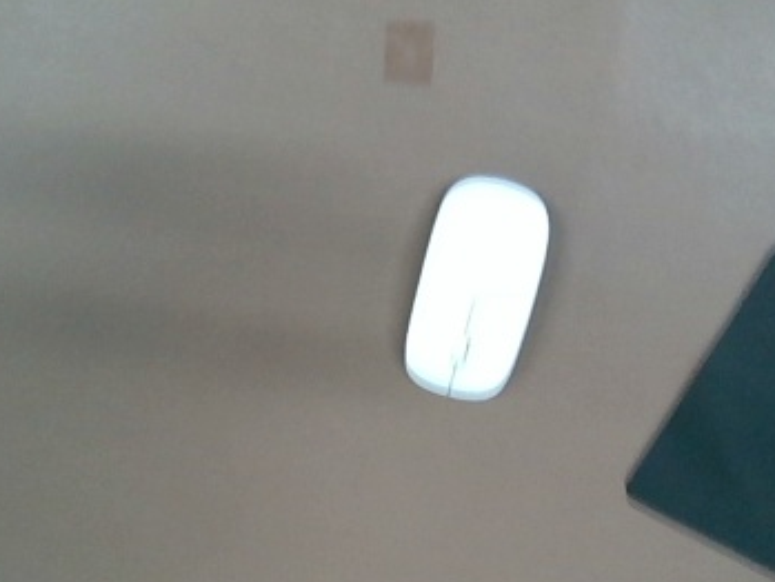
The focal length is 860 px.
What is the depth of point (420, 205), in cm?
44.5
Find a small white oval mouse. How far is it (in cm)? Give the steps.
Pixel: (487, 247)
Opposite edges: (448, 397), (506, 180)
Span in pixels = √((506 − 448)² + (397 − 180)²) = 225 px
Real span ≈ 11.6 cm
Depth = focal length × real span ÷ span in pixels = 860 × 11.6 ÷ 225 = 44.3 cm
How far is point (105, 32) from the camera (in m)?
0.430
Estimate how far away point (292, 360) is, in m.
0.464
